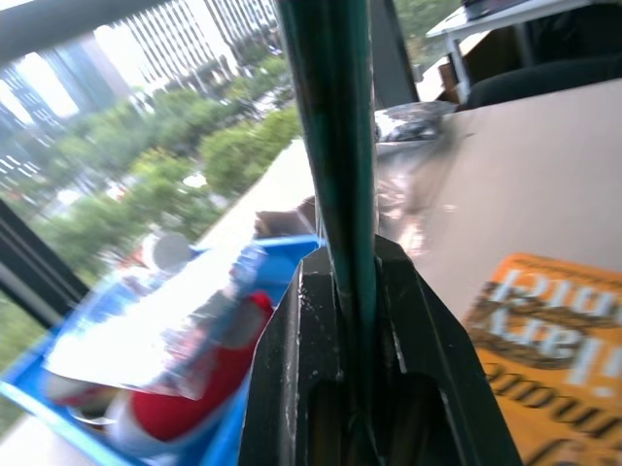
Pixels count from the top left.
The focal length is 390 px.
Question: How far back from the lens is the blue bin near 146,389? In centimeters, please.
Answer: 29.6 cm.

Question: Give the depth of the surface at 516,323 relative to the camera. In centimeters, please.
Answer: 26.1 cm.

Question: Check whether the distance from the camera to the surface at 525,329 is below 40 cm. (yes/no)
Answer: Yes.

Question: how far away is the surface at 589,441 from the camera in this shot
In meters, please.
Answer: 0.191 m.

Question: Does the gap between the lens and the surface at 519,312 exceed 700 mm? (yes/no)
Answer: No.

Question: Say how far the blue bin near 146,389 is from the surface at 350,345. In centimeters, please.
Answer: 28.6 cm.

